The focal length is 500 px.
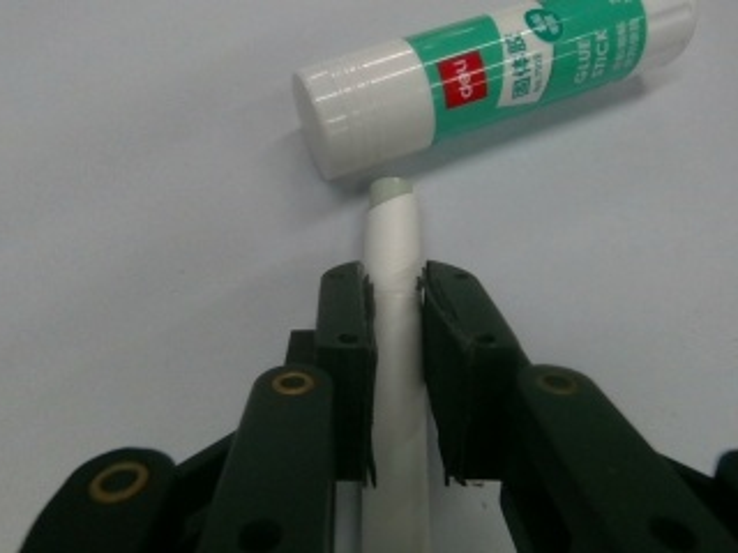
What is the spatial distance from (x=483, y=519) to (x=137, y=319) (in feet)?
0.283

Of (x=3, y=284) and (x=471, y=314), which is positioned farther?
(x=3, y=284)

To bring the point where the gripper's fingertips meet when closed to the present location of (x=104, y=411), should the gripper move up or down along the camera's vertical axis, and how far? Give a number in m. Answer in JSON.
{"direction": "down", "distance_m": 0.022}

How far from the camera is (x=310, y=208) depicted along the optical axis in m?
0.123

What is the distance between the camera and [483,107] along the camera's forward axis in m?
0.115

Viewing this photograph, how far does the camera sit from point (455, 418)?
0.253 feet

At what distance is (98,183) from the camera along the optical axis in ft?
0.398

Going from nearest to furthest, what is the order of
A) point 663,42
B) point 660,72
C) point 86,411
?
1. point 86,411
2. point 663,42
3. point 660,72

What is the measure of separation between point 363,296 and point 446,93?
2.02 inches

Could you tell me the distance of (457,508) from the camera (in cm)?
10.2

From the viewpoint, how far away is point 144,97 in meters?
0.131

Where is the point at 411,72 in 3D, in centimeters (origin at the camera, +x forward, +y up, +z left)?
(10.9, 4.4, -0.9)

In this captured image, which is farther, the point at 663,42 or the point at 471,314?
the point at 663,42

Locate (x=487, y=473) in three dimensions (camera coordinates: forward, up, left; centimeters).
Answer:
(7.7, -3.0, -1.8)

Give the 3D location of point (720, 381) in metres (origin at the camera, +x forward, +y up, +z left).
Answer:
(0.116, -0.024, -0.079)

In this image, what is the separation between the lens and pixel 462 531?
0.101m

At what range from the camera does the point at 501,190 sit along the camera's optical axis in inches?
5.08

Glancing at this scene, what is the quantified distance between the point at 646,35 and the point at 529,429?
10.6cm

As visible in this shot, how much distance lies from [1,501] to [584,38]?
6.35 inches

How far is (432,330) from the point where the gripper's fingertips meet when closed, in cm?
2.8

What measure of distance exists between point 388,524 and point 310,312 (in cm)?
5.0

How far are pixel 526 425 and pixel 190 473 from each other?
4.4cm

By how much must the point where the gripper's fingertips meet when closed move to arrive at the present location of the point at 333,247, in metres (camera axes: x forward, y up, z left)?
(0.007, 0.014, 0.012)

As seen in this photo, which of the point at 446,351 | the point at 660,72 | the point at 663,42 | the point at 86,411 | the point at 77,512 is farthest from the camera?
the point at 660,72

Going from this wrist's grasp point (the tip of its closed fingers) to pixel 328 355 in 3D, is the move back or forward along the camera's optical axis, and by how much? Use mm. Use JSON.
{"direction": "back", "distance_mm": 40}

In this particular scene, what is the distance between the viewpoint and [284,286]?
0.382ft

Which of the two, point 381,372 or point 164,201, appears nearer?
point 381,372
